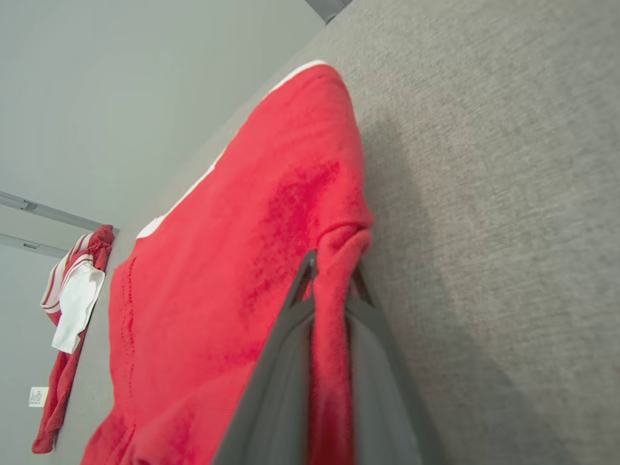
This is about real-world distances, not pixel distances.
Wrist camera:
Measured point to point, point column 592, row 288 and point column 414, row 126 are 0.094 m apart.
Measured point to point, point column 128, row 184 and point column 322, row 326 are 1.015 m apart.
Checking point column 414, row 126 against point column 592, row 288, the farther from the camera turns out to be point column 414, row 126.
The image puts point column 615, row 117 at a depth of 0.093 m.
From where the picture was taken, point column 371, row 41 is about 0.200 m away.
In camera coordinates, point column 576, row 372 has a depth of 0.081 m.
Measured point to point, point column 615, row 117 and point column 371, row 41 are 0.147 m apart.
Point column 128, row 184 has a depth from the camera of 0.933 m.
